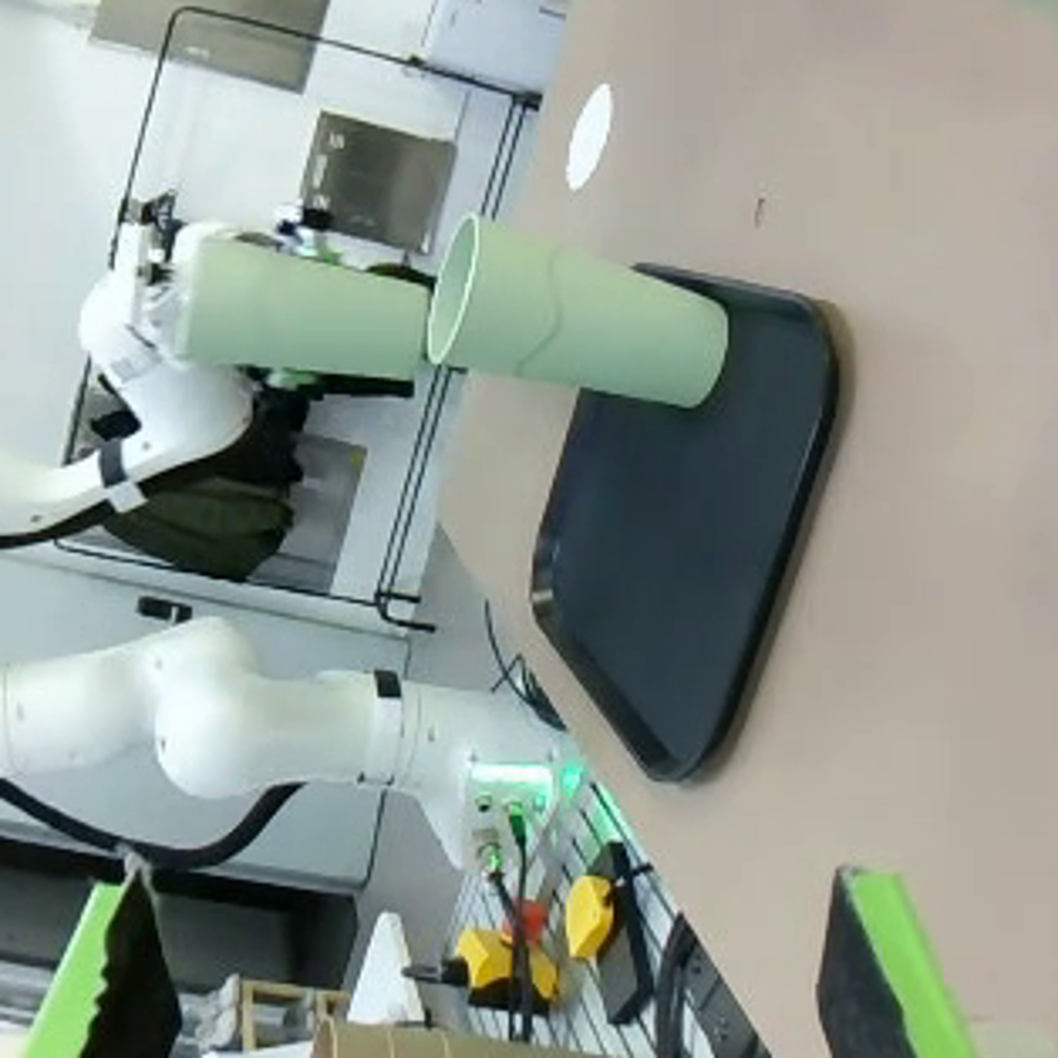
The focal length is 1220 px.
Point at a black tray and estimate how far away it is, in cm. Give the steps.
Position in the image: (678, 507)
Edge pixels: (606, 717), (749, 289)
Size in the image = √((749 − 606)² + (717 − 289)²) = 451 px
True size ≈ 26.3 cm
Distance = focal length × true size / size in the image = 1220 × 26.3 / 451 = 71.1 cm
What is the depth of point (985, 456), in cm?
44.7
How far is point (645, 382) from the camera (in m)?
0.683
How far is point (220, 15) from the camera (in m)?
4.033
